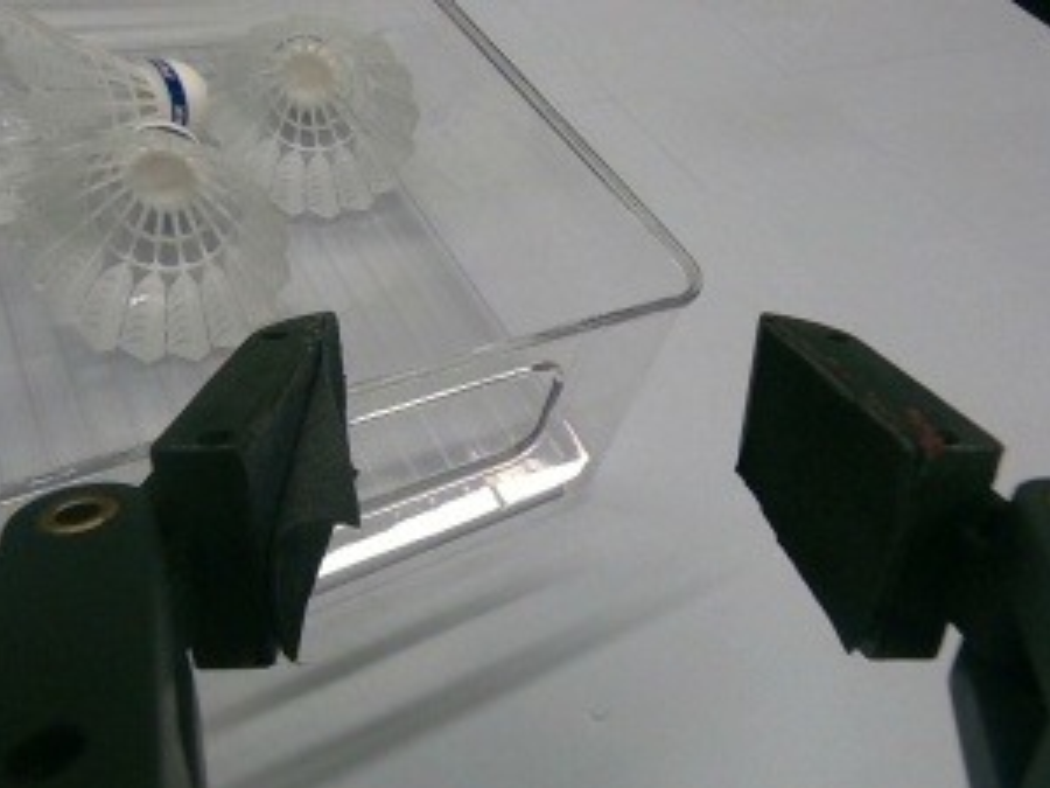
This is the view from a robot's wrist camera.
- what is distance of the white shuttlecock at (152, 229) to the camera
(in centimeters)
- 22.3 cm
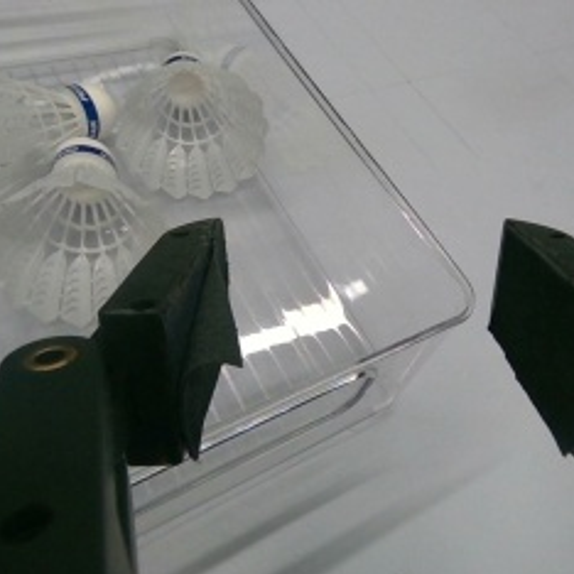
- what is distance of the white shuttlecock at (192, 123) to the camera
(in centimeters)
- 26.5 cm
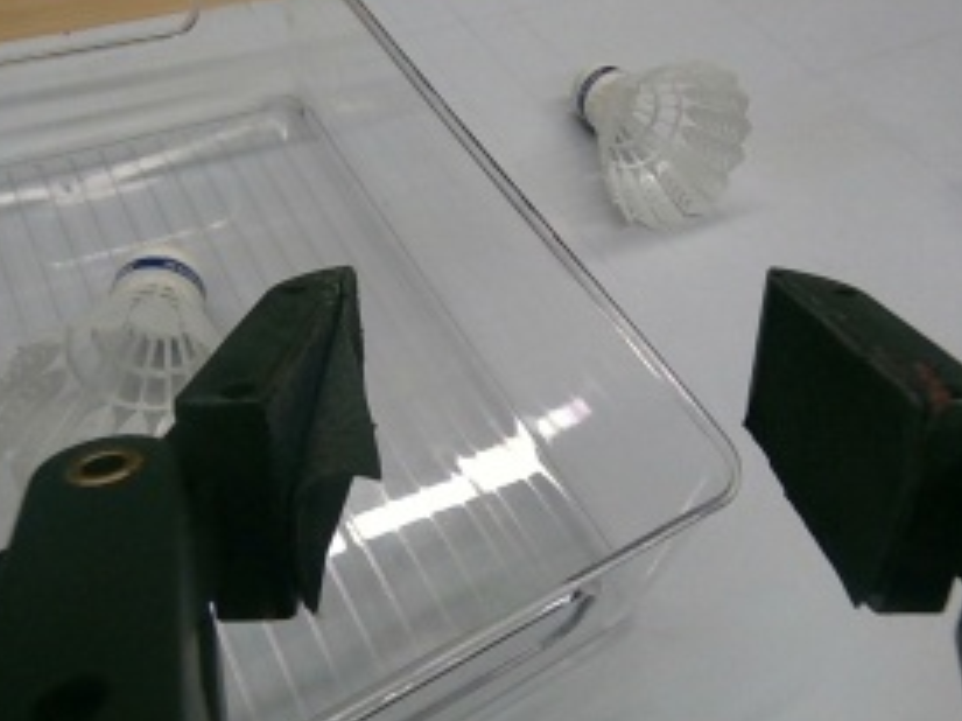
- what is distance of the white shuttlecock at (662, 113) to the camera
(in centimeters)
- 29.2 cm
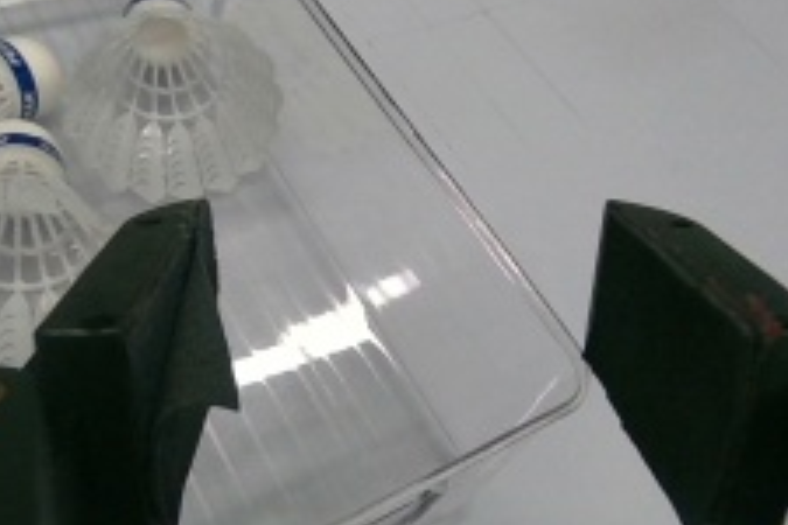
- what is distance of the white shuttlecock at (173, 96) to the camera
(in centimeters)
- 25.9 cm
